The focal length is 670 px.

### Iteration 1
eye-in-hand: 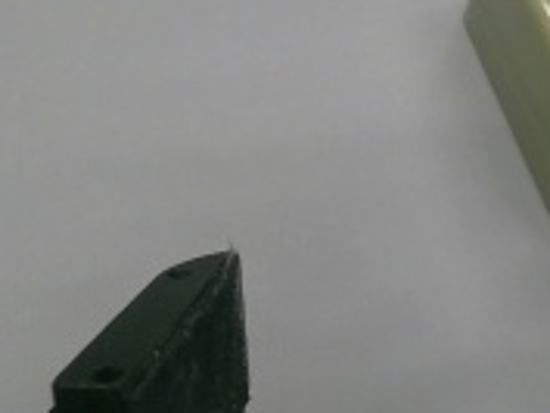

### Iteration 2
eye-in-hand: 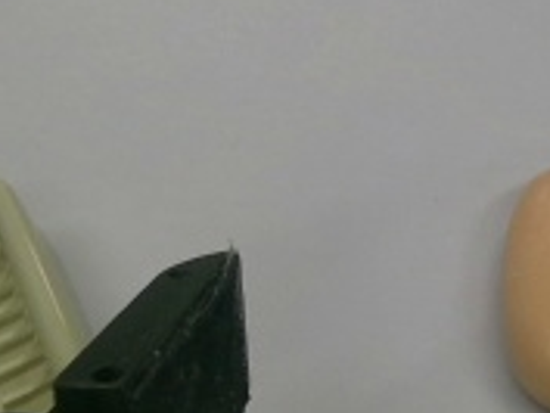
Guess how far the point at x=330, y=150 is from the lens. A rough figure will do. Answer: 10 inches or so.
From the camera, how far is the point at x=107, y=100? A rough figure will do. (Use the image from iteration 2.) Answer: Depth: 11 inches.
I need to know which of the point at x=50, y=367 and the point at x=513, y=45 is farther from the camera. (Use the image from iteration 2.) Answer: The point at x=513, y=45 is farther.
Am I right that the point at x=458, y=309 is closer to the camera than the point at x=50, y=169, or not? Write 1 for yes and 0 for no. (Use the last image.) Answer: 1
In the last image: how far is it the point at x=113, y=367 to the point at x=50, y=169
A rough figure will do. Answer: Roughly 8 inches.
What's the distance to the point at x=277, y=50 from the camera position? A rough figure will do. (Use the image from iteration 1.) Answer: Depth: 8 inches.
